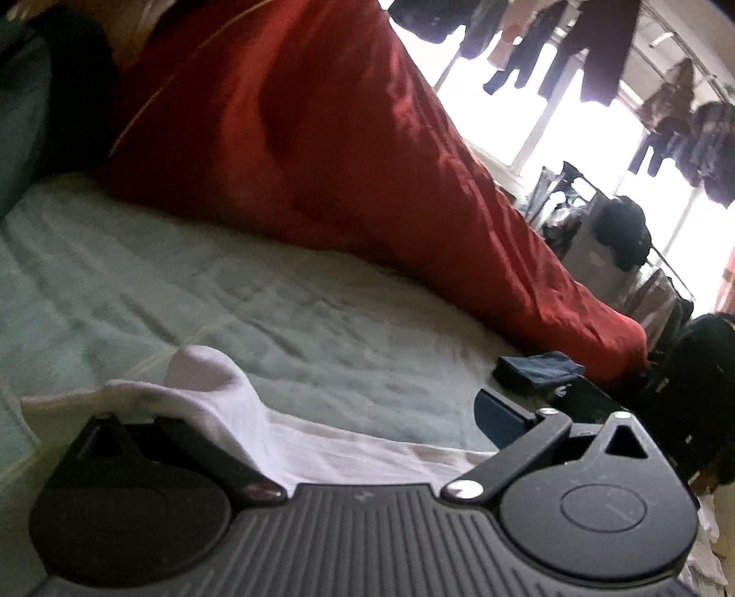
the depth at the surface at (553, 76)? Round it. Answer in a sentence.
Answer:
From the viewpoint of this photo, the surface at (553, 76) is 128 cm away.
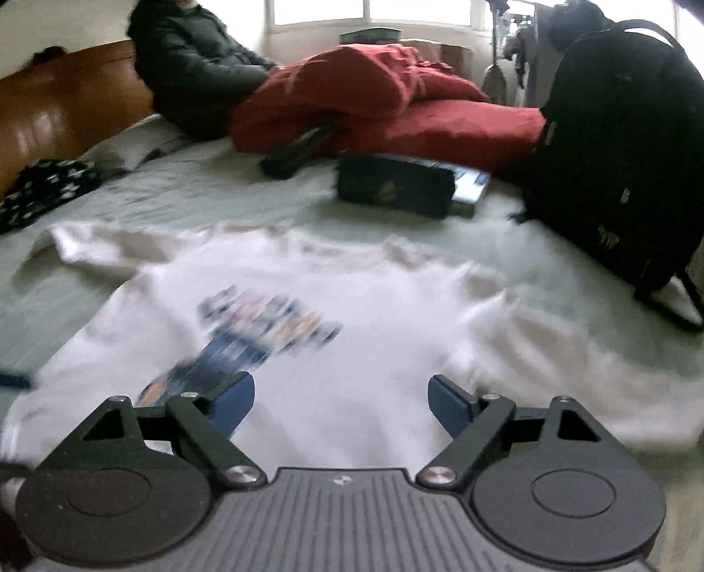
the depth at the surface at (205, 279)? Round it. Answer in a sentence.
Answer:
From the viewpoint of this photo, the surface at (205, 279) is 36 cm away.
